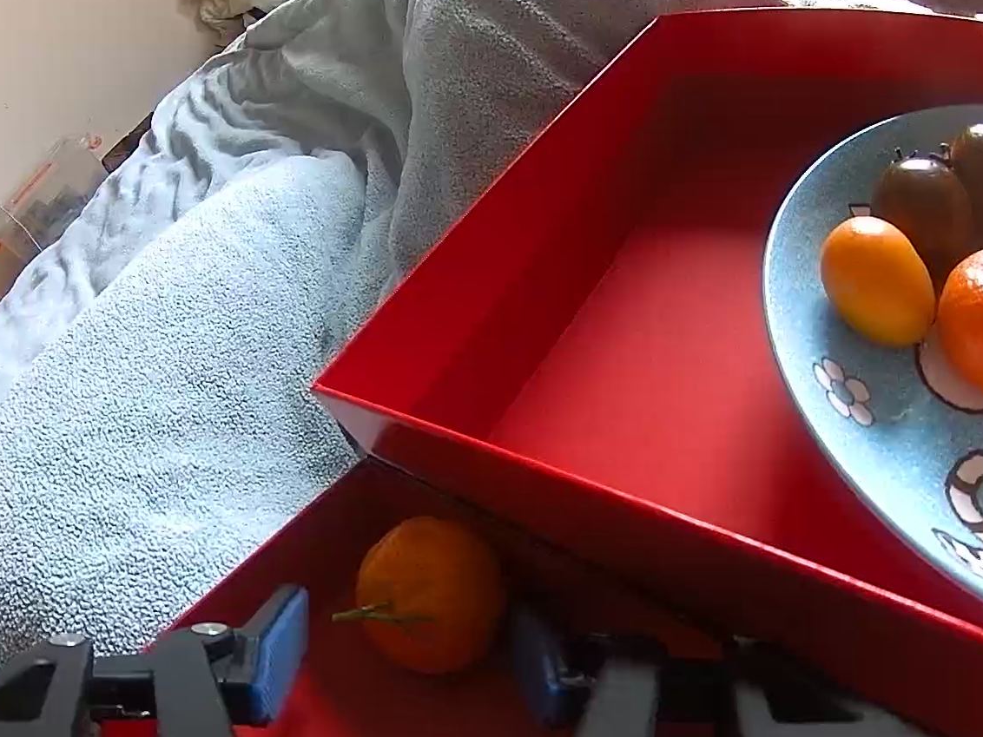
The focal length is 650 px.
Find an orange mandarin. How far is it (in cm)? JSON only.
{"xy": [431, 591], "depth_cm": 14.3}
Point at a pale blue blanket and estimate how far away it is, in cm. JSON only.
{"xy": [129, 389], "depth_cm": 25.3}
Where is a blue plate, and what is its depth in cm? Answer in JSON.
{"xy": [878, 432], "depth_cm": 13.1}
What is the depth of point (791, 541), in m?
0.140
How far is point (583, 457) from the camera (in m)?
0.183
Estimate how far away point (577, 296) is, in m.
0.218
